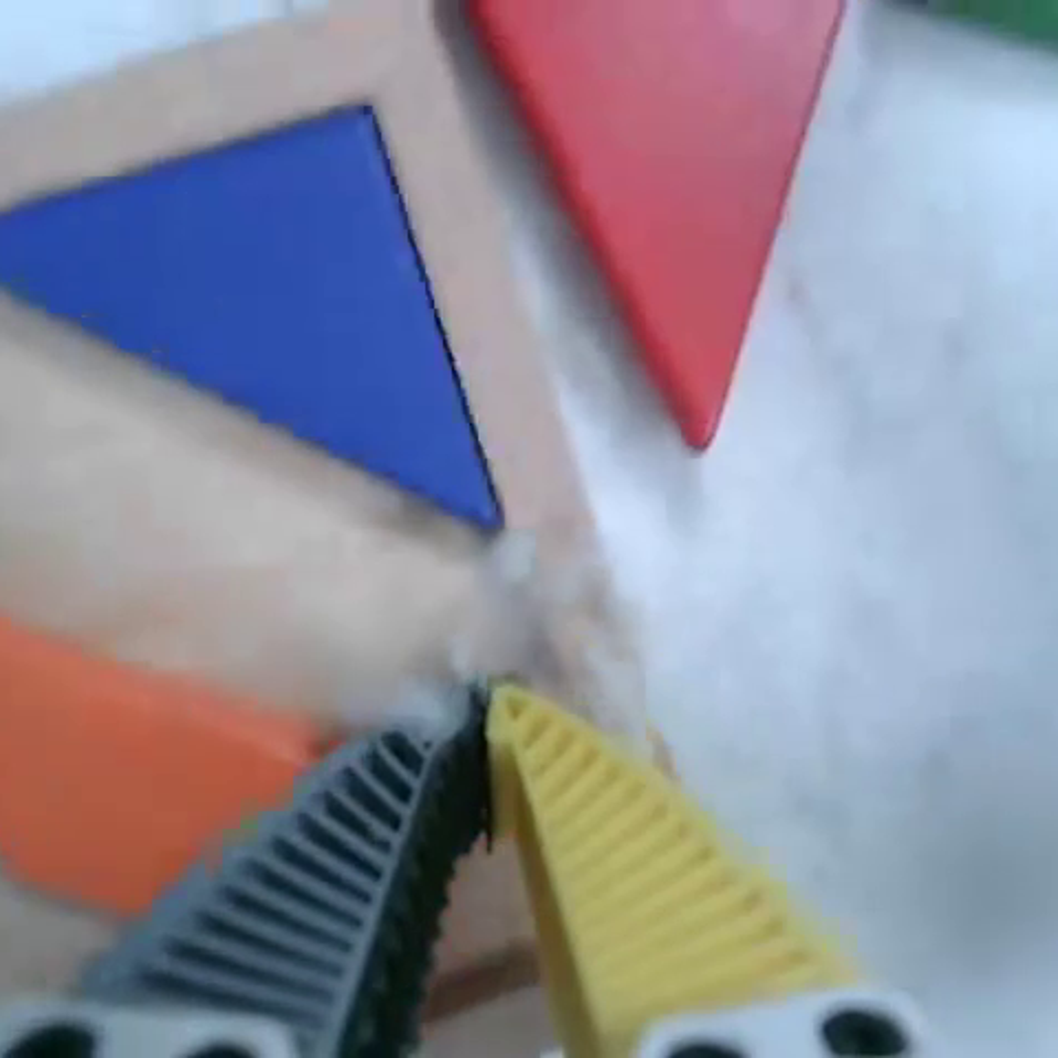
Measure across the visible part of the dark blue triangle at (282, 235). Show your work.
Real size ~ 3.4 cm
Edges: (206, 389), (345, 108)
Size in pixels = sqrt((345 - 206)**2 + (389 - 108)**2) = 313 px
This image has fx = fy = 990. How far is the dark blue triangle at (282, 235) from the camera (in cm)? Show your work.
Distance = focal length * real size / size in pixels = 990 * 3.4 / 313 = 10.8 cm
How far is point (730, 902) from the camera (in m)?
0.089
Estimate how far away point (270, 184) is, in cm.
10.8
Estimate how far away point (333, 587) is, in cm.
11.9
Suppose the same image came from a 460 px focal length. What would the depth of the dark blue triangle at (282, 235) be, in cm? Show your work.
Distance = focal length * real size / size in pixels = 460 * 3.4 / 313 = 5.0 cm
